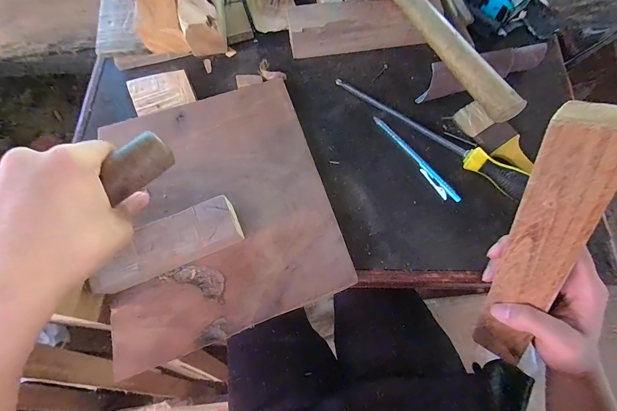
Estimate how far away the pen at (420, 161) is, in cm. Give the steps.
Edge pixels: (373, 117), (458, 202)
Actual span across the line of sight ≈ 14.2 cm
Span in the image = √((458 - 373)² + (202 - 117)²) = 120 px
Focal length ≈ 310 px
Distance = focal length × actual span / span in the image = 310 × 14.2 / 120 = 36.7 cm
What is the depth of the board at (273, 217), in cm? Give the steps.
Edge pixels: (112, 358), (353, 266)
Actual span across the line of sight ≈ 26.9 cm
Span in the image = √((353 - 112)² + (358 - 266)²) = 258 px
Distance = focal length × actual span / span in the image = 310 × 26.9 / 258 = 32.3 cm
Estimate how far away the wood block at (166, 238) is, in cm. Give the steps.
Edge pixels: (88, 280), (237, 217)
Actual span across the line of sight ≈ 15.2 cm
Span in the image = √((237 - 88)² + (280 - 217)²) = 162 px
Distance = focal length × actual span / span in the image = 310 × 15.2 / 162 = 29.1 cm
